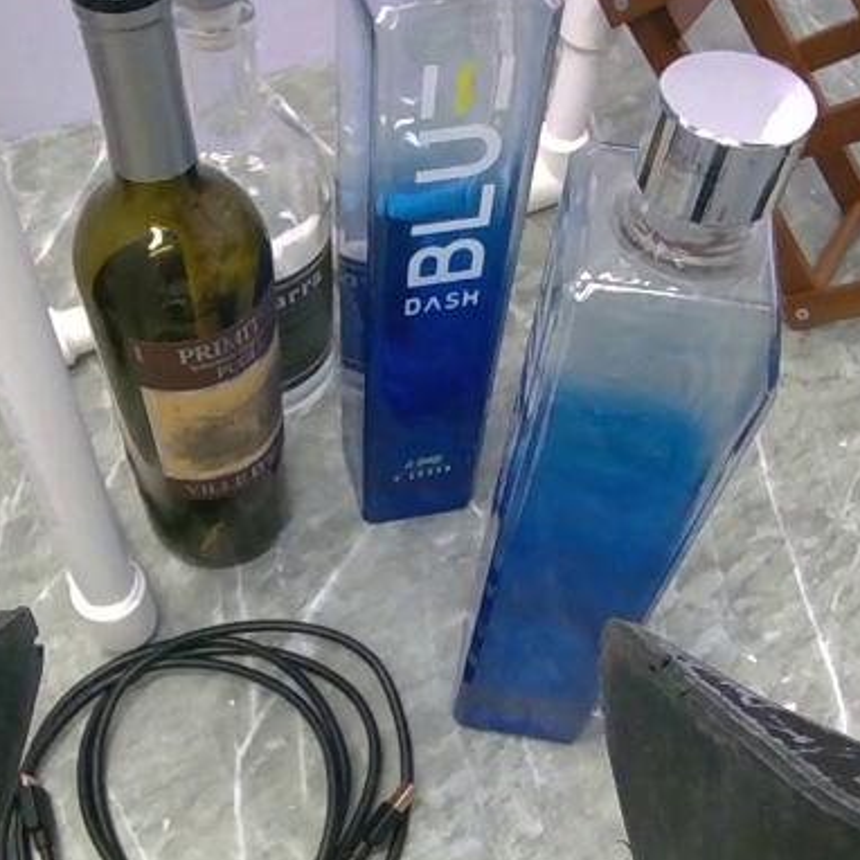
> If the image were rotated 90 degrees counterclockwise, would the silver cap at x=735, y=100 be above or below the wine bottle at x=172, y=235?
Above.
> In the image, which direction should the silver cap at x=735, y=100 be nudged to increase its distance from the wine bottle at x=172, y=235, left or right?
Right.
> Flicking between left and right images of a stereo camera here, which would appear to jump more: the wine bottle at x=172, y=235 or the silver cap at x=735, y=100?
The silver cap.
